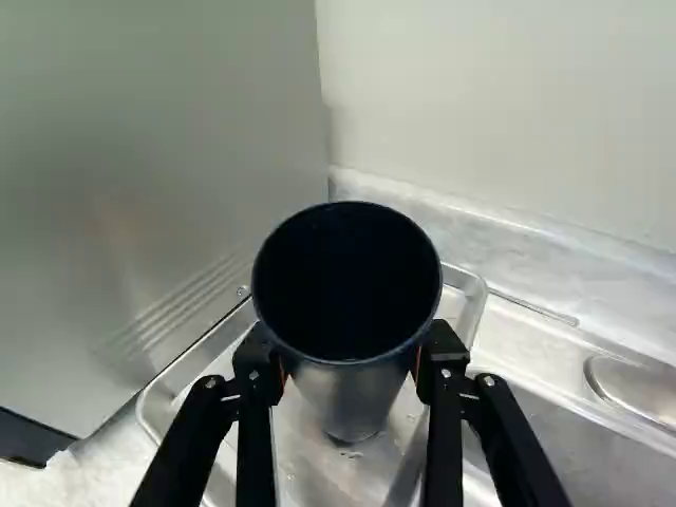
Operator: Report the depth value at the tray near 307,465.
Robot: Approx. 19.9 centimetres
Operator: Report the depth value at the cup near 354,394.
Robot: Approx. 10.8 centimetres
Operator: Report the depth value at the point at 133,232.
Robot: Approx. 17.4 centimetres
